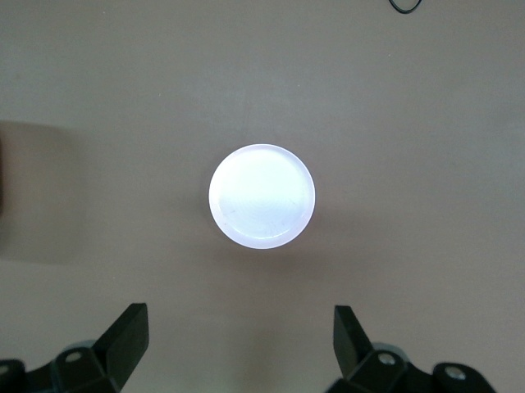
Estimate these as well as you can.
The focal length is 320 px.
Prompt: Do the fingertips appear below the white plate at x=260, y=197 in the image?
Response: Yes.

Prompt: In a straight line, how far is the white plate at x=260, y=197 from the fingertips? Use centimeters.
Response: 40.2 cm.

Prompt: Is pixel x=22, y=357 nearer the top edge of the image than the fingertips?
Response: No.

